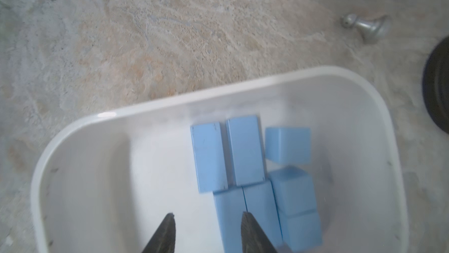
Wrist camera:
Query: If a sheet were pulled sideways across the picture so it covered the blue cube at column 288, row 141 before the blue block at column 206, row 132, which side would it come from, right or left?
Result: Right
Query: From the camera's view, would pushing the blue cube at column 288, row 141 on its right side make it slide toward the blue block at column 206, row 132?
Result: Yes
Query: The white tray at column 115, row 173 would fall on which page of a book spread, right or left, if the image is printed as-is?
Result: Left
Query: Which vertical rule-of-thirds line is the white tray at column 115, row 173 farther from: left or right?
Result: Right
